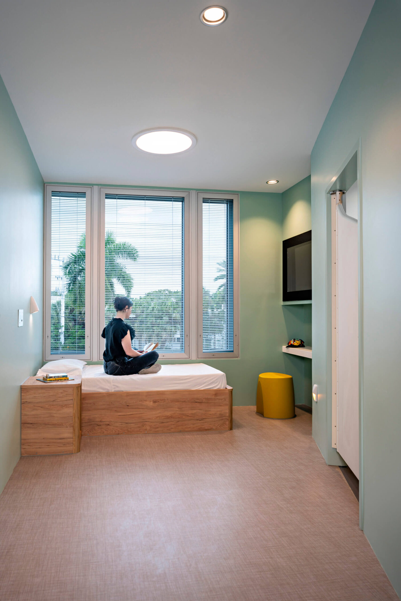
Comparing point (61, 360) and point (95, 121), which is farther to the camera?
point (61, 360)

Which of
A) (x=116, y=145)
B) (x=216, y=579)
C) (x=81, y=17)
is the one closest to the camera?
(x=216, y=579)

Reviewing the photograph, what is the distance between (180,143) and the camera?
3.72 m

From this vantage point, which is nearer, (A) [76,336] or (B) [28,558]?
(B) [28,558]

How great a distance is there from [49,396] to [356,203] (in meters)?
2.80

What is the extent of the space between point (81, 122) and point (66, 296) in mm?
2183

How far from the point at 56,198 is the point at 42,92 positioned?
213 centimetres

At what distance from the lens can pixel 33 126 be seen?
3396 millimetres

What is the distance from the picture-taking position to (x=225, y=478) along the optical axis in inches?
115

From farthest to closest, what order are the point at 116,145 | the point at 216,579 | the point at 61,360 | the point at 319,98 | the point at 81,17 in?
the point at 61,360 > the point at 116,145 > the point at 319,98 > the point at 81,17 > the point at 216,579

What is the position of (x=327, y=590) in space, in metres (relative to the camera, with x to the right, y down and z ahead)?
(0.54, 1.24, 1.75)

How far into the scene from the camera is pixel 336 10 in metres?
2.13

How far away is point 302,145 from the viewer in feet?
12.5

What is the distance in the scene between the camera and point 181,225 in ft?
17.0

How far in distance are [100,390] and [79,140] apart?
230cm

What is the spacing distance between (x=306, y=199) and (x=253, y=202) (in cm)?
80

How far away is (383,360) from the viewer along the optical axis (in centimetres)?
194

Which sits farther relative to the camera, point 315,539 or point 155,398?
point 155,398

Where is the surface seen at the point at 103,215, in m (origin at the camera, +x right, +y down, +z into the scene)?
(-1.17, -1.03, 4.96)

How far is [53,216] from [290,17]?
3542 millimetres

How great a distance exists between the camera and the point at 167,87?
2840 millimetres

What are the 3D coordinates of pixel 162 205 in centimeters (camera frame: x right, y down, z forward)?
(-48, -119, 514)

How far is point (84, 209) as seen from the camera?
4953 millimetres
